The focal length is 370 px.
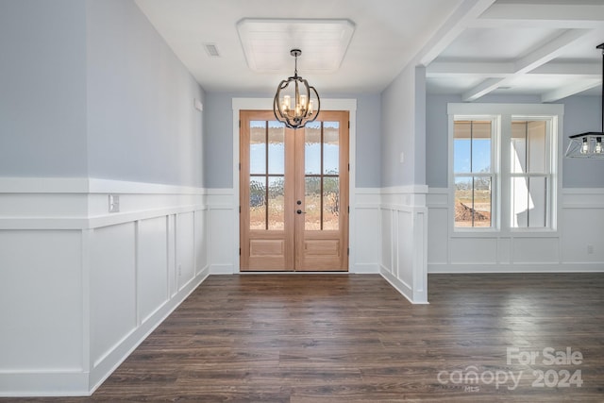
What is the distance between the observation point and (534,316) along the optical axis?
3348 millimetres

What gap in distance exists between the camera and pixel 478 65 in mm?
4105

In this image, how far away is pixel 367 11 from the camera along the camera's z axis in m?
2.85

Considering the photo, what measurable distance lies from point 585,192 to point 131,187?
5972mm

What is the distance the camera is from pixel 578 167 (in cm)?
534

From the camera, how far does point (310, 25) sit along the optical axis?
3.03 metres

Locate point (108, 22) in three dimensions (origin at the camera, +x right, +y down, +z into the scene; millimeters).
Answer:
(-1186, -1097, 2238)

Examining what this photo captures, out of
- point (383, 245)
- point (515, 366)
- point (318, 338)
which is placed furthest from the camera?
point (383, 245)

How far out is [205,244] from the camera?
4.95m

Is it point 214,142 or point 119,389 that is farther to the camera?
point 214,142

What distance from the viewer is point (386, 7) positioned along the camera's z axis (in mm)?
2781

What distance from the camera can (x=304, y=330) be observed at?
296 centimetres

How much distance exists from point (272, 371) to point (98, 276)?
46.6 inches

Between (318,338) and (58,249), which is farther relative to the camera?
(318,338)

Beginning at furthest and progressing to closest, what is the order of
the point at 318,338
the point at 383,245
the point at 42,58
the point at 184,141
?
the point at 383,245 → the point at 184,141 → the point at 318,338 → the point at 42,58

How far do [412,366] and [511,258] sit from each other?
3735 mm

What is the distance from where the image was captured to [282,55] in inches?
146

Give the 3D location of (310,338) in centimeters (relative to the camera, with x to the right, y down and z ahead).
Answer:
(6, 105, 281)

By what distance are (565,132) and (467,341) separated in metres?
4.17

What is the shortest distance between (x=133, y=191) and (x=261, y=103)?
2.95m

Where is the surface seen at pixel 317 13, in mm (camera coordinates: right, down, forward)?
(123, -1485, 2895)

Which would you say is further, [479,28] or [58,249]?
[479,28]

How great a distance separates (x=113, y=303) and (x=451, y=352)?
229cm
